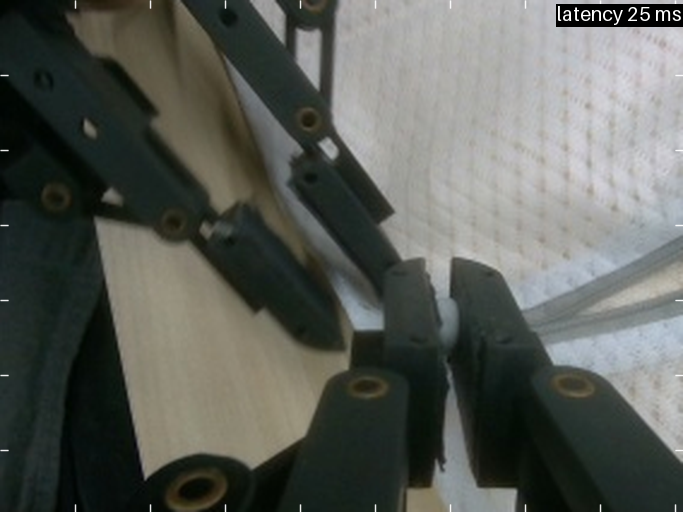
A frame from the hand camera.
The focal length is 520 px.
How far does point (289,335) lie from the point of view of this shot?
Roughly 14 cm.
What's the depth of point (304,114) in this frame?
Roughly 12 cm.
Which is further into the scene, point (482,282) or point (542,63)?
Point (542,63).
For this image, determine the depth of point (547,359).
Roughly 7 cm.
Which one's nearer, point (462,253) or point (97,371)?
Point (462,253).
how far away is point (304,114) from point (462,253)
Roughly 6 cm.
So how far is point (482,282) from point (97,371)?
Roughly 17 cm.
